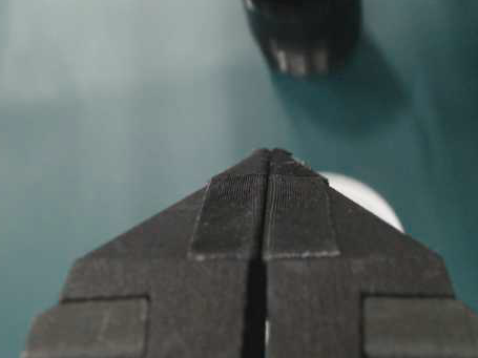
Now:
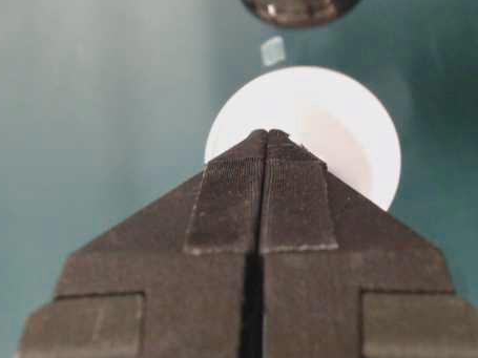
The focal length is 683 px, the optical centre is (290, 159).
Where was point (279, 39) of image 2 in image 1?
hidden
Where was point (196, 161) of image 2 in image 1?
hidden
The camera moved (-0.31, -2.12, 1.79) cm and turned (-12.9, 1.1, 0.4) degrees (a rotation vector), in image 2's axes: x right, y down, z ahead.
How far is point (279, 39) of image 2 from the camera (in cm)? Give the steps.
Same point in image 1: hidden, so can't triangulate
Estimated depth ≈ 36.7 cm
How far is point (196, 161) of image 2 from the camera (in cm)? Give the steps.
Same point in image 1: hidden, so can't triangulate
Estimated depth ≈ 35.6 cm
